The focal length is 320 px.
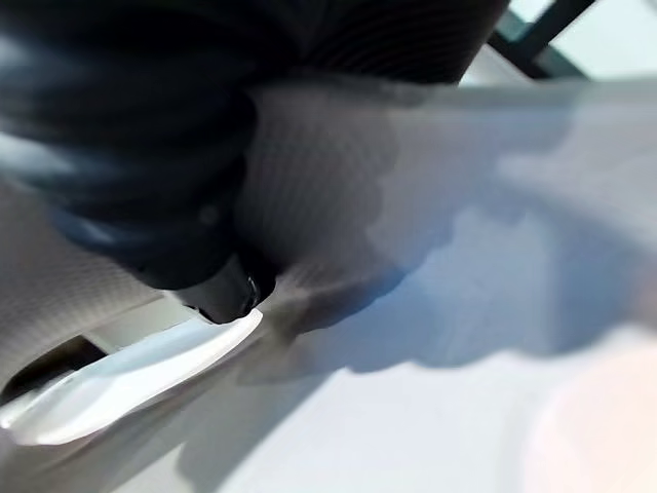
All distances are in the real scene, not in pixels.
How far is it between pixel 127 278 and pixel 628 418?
127 millimetres

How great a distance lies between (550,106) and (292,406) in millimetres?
102

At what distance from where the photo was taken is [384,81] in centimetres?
7.0

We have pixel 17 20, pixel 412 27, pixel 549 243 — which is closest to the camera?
pixel 17 20

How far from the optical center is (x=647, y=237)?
8.2 cm

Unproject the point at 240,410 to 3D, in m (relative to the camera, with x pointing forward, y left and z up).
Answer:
(0.102, 0.023, -0.046)

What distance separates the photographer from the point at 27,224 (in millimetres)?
75

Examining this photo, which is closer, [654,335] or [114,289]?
[654,335]

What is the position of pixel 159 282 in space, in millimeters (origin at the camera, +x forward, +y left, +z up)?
(76, 36, -5)

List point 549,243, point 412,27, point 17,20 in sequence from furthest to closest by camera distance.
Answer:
point 549,243
point 412,27
point 17,20

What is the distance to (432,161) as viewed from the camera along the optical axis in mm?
79

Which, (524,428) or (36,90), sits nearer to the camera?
(36,90)

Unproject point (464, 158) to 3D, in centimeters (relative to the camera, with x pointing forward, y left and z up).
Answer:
(8.0, -3.7, 2.5)

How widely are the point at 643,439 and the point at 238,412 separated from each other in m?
0.10

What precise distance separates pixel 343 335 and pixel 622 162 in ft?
0.31

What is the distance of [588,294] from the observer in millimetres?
80

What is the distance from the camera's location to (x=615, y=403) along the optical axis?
0.236ft

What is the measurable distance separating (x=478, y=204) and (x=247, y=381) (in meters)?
0.09

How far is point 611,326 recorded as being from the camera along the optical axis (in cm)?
7.6

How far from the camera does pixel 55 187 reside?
0.166 feet

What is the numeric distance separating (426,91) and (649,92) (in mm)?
90

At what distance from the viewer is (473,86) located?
0.07 m
